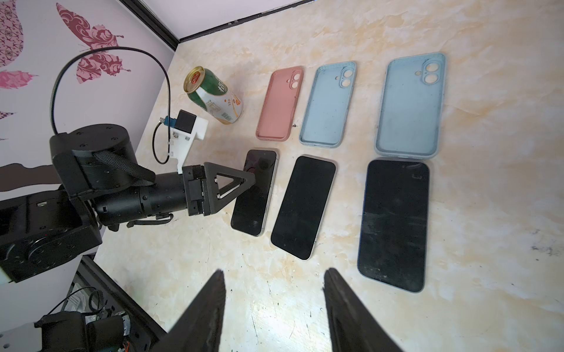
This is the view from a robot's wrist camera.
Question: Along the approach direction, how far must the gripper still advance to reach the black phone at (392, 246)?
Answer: That'd be 4.7 inches.

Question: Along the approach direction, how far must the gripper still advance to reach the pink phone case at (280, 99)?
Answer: That'd be 14.3 inches.

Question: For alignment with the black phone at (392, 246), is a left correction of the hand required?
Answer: no

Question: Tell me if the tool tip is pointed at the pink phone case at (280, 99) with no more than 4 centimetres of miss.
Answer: yes

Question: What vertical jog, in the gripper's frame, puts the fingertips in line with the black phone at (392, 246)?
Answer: Shift 4.0 inches down.

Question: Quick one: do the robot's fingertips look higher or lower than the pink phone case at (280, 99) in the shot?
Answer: The robot's fingertips are lower in the shot.

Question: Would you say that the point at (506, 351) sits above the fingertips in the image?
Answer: No.

